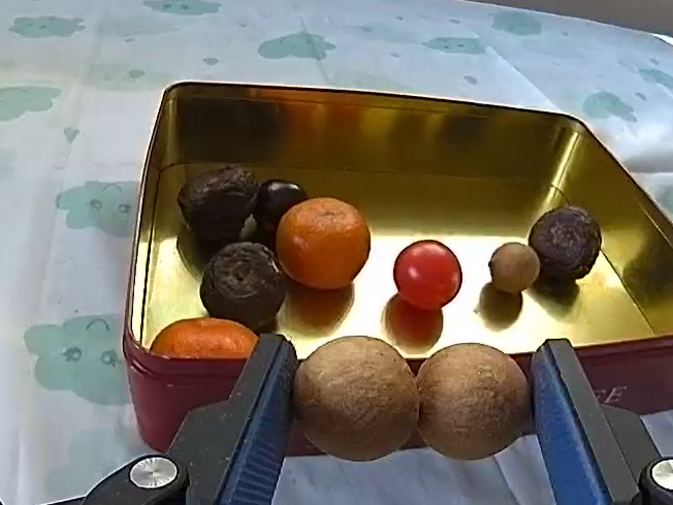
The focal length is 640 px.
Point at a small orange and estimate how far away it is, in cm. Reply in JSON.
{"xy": [319, 234], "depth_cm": 26.1}
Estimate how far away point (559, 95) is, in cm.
52.2
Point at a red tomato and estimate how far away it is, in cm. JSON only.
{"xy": [422, 272], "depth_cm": 26.5}
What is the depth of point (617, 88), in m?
0.578
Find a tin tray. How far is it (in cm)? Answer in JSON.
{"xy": [462, 174], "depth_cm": 37.5}
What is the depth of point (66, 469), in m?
0.172
